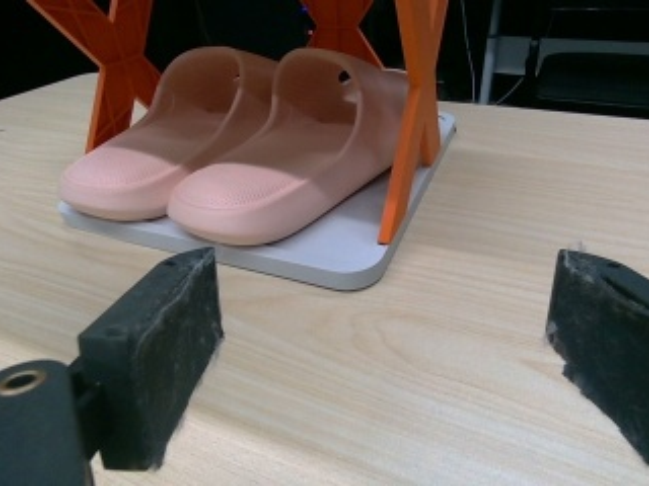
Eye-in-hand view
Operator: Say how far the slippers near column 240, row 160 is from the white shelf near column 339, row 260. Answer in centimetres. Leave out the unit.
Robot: 9.3
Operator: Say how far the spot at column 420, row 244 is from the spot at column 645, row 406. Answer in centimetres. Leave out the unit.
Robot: 20.5
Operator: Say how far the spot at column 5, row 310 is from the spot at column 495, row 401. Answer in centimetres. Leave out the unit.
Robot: 25.7
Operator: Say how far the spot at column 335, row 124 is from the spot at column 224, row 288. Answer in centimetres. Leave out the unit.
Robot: 15.9
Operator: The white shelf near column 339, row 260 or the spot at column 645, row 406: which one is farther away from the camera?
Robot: white shelf near column 339, row 260
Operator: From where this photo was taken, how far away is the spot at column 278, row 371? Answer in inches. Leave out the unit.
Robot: 7.9
